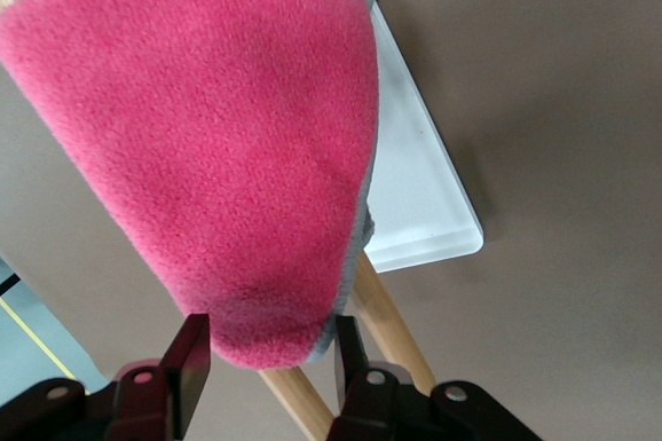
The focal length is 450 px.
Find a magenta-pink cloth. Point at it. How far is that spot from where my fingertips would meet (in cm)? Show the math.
Where the fingertips would meet: pixel (271, 338), depth ≈ 16.4 cm
Magenta-pink cloth: pixel (195, 57), depth ≈ 14.0 cm
Forward = object depth − fingertip depth = 14.0 − 16.4 = -2.4 cm
Right of the fingertips ≈ -2.2 cm
Down from the fingertips ≈ -9.8 cm
Distance = √(forward² + right² + down²) = √((-2.4)² + (-2.2)² + (-9.8)²) = 10.3 cm
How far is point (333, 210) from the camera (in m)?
0.155
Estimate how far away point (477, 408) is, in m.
0.101
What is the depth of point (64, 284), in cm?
45.4
